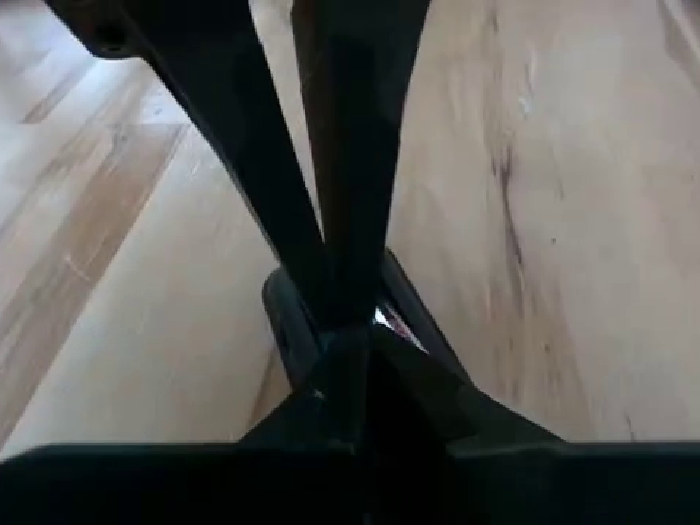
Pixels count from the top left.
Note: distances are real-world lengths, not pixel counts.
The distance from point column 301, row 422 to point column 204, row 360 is 8 cm.
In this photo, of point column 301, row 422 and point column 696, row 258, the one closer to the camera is point column 301, row 422.
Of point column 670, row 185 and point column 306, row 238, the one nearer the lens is point column 306, row 238.
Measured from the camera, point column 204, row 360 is 14 cm away.
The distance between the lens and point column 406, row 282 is 14 cm.
